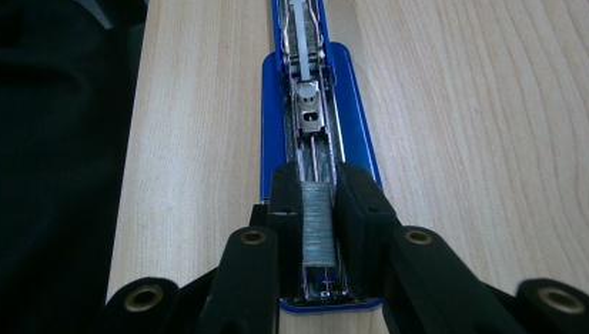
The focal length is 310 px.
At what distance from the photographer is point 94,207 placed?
196 millimetres

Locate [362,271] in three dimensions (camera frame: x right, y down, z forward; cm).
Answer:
(1.7, 2.6, 7.7)

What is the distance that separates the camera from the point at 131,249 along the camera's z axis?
0.513 ft

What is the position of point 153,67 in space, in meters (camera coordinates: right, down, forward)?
(-0.089, -0.062, 0.193)

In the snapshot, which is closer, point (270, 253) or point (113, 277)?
point (270, 253)

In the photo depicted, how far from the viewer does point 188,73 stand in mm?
188

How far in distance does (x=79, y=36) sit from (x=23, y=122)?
0.10 meters

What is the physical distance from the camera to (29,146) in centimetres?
19.1

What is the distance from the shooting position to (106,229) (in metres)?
0.20

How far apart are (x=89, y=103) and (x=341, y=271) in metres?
0.22

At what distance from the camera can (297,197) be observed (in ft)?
0.27

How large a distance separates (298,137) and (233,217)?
2.24 inches

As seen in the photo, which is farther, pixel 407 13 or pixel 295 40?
pixel 407 13

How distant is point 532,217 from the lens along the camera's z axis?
13.6 centimetres

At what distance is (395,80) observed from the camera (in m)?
0.17

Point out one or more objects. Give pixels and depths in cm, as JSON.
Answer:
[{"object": "stapler", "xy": [354, 132], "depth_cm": 14.7}]

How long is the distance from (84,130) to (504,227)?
0.25m

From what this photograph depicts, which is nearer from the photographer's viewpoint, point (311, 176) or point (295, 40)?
point (311, 176)
